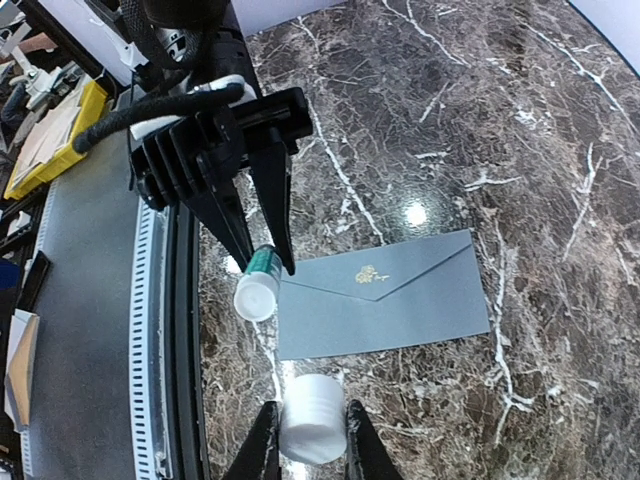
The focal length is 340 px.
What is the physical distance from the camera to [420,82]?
1.409 feet

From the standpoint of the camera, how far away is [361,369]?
1.061 ft

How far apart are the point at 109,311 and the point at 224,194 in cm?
39.1

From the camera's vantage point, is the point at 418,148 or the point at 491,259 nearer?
the point at 491,259

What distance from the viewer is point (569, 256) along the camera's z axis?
288 millimetres

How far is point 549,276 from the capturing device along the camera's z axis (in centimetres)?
29.0

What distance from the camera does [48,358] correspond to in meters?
0.475

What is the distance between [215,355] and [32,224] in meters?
0.618

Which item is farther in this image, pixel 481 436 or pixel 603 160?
pixel 603 160

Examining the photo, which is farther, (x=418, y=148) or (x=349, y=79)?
(x=349, y=79)

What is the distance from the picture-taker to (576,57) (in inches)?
14.20

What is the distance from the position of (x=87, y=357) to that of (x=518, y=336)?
0.585m

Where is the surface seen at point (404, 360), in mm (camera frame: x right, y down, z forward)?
(92, 116, 313)

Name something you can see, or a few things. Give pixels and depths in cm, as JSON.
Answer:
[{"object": "small gold emblem", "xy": [369, 274], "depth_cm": 35.4}, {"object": "small white cap", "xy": [312, 419], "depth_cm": 8.2}]

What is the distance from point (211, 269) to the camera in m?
0.424

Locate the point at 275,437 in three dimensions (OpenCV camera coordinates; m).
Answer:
(-0.009, 0.051, 0.079)

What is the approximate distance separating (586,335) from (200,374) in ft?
1.405

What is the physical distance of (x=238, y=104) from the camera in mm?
172
